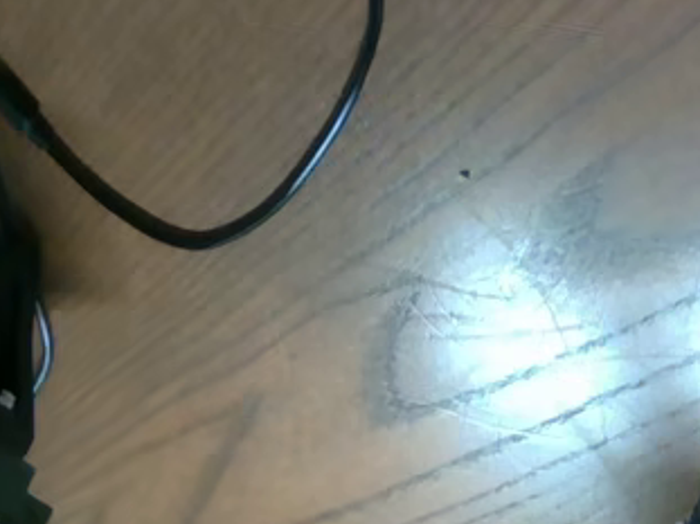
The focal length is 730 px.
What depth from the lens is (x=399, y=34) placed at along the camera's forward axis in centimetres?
22.1

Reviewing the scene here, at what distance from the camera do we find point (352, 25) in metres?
0.223

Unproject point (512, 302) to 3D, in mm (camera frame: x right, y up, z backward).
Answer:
(54, -14, -249)

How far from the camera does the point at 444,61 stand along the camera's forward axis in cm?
22.2

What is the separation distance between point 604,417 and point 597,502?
39mm

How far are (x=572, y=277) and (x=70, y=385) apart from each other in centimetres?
21.3

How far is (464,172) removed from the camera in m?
0.234

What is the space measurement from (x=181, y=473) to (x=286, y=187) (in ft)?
0.488

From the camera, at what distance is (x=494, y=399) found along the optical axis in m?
0.267

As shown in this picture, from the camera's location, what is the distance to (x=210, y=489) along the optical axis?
1.050ft

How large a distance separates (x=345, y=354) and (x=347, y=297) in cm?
2.4

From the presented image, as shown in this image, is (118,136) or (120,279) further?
(120,279)

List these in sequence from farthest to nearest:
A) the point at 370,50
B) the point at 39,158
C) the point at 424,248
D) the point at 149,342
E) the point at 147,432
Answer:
the point at 147,432
the point at 149,342
the point at 39,158
the point at 424,248
the point at 370,50

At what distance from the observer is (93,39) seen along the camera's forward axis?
24.3 centimetres

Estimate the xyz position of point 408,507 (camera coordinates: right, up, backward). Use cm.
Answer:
(2.4, -10.0, -29.8)

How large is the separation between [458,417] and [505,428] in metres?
0.017

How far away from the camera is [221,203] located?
0.259 meters

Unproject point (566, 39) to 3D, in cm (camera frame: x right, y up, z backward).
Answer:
(6.1, 6.3, -21.2)

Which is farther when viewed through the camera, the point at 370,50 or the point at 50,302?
the point at 50,302

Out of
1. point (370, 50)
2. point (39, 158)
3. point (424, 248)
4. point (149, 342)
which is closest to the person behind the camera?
point (370, 50)

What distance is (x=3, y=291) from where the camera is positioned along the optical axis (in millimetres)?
257

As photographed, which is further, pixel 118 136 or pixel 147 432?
pixel 147 432

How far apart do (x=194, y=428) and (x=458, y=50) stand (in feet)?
0.613
